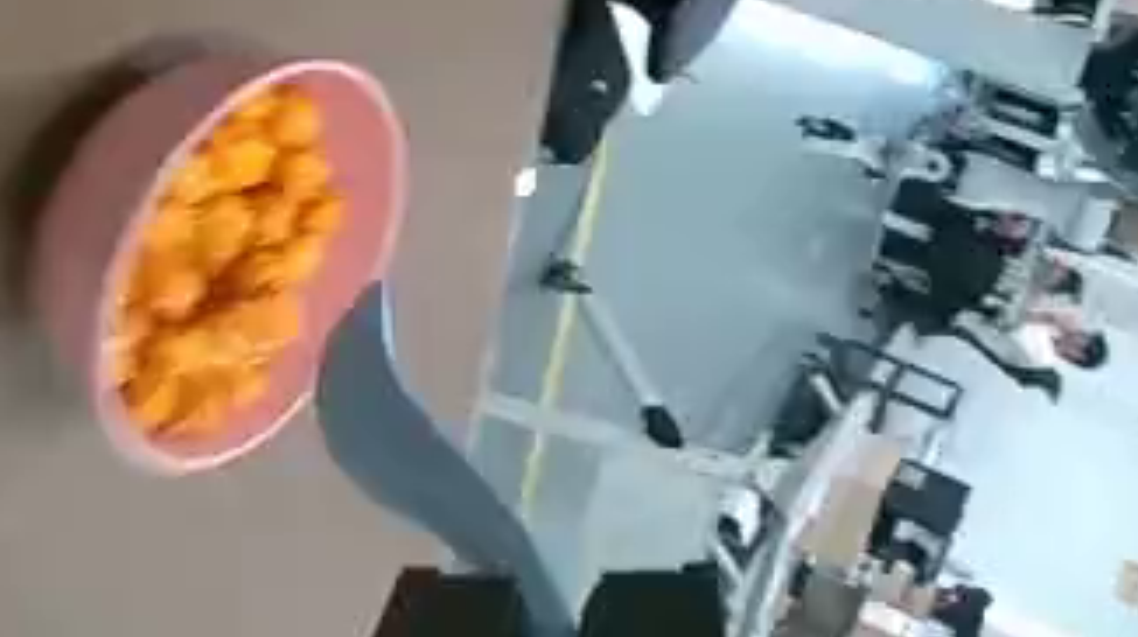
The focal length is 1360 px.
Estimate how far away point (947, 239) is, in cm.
705.5
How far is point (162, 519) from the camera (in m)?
0.523
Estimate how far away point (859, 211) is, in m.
6.386
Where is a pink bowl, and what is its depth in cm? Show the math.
Pixel: (215, 257)
Endpoints: (101, 424), (313, 61)
Size in the image = sqrt((313 - 101)^2 + (424 - 61)^2) = 420 px
True size ≈ 12.4 cm
Distance = focal length * true size / size in the image = 1360 * 12.4 / 420 = 40.2 cm
